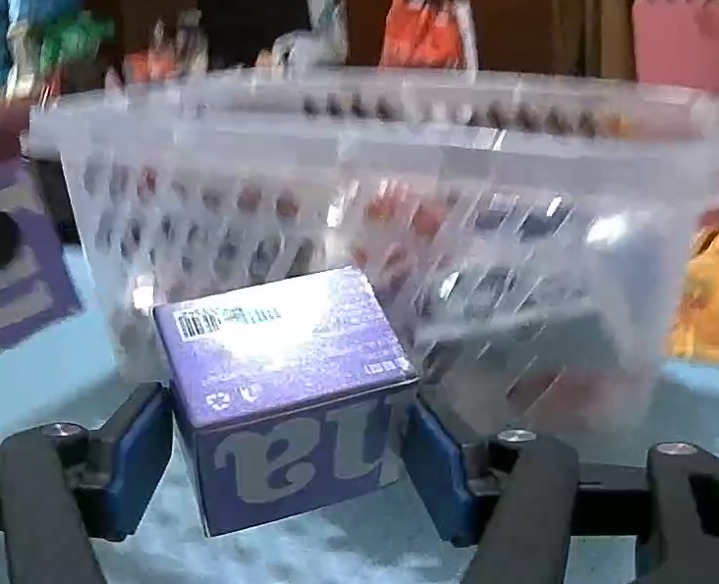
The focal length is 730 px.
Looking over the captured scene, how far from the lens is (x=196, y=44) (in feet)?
10.403

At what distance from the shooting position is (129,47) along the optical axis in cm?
312.3

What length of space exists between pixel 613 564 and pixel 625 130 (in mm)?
211

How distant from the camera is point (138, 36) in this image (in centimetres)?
314.1

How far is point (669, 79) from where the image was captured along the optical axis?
2460 millimetres

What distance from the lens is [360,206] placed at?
22.4cm

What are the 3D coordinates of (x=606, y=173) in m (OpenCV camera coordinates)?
(0.063, -0.029, 0.177)

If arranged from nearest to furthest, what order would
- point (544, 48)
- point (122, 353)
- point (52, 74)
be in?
point (122, 353), point (544, 48), point (52, 74)

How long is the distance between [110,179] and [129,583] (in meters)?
0.156

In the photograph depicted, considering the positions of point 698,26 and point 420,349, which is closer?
point 420,349

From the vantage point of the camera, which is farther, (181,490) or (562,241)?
(181,490)

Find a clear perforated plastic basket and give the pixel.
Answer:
(396, 199)

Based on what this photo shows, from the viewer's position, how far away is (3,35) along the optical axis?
9.928 feet

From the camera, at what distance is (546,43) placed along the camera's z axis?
2263 mm

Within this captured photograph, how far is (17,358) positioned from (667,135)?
0.346m

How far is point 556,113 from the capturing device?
35.2cm

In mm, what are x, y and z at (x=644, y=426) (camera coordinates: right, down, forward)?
(121, 58, 291)

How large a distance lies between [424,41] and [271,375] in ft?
7.989
